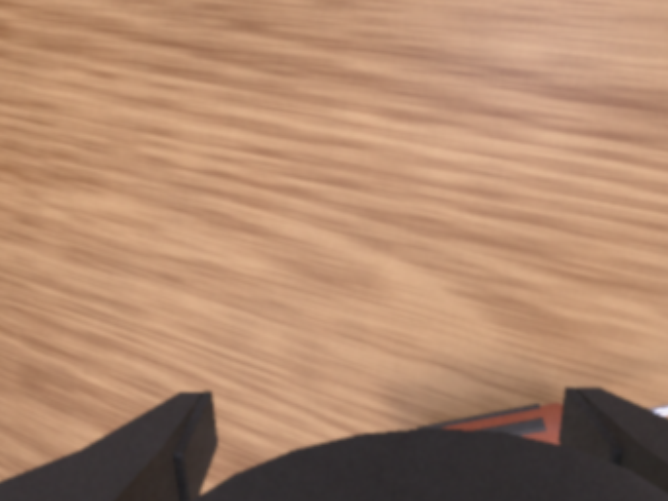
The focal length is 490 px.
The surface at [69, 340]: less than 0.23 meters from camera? no
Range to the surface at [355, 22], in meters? About 0.220 meters.
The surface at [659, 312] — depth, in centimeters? That's 18.7 centimeters.
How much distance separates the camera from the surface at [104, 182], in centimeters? 27.3 centimeters, roughly.
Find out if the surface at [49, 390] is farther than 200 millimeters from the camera yes
